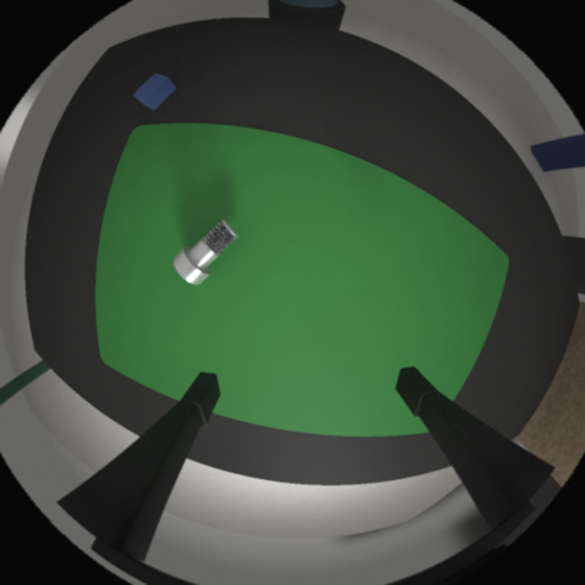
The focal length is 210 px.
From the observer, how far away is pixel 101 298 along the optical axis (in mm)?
136

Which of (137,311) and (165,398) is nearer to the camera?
(137,311)

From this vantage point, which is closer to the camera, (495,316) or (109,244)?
(109,244)

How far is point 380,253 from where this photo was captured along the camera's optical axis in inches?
5.45

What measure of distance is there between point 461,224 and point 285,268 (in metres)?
0.162

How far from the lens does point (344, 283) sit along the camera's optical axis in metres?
0.142

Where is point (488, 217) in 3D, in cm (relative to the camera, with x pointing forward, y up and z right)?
(13.4, 7.7, 20.1)

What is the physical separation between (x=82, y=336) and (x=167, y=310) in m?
0.148

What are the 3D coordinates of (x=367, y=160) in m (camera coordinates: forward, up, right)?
(0.124, 0.097, 0.055)

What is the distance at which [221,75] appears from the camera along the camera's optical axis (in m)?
0.100

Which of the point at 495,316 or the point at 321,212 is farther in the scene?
the point at 495,316

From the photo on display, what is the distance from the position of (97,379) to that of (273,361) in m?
0.231

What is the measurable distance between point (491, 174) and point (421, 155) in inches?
4.36

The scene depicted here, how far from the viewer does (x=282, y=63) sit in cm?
10.0

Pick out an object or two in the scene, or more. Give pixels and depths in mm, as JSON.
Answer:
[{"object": "bolt", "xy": [204, 253], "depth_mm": 115}, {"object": "block", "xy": [159, 100], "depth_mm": 98}]

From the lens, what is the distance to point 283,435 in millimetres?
173

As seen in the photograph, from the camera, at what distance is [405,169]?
0.126 meters

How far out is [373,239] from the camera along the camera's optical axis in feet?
0.447
